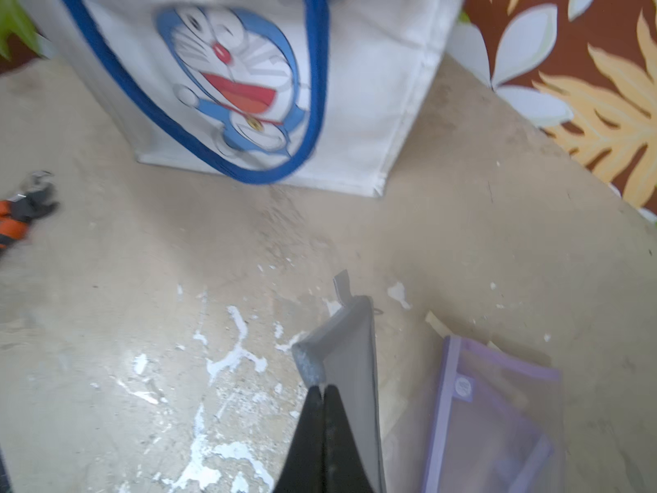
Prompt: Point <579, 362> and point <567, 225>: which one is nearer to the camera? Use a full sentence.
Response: Of point <579, 362> and point <567, 225>, nearest the camera position is point <579, 362>.

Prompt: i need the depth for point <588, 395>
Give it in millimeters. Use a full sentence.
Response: By my estimate, point <588, 395> is 291 mm from the camera.

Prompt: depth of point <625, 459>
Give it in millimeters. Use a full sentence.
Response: Point <625, 459> has a depth from the camera of 274 mm.

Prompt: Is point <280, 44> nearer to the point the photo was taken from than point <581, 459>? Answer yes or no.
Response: Yes

